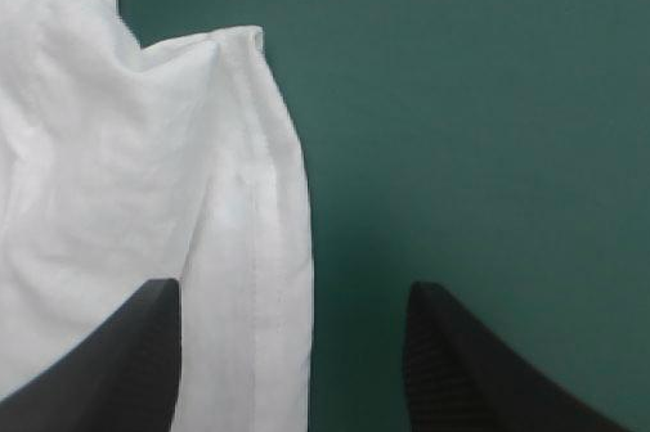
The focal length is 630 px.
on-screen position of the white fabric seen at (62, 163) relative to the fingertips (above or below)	above
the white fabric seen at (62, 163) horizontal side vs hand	left
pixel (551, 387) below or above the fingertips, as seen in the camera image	below
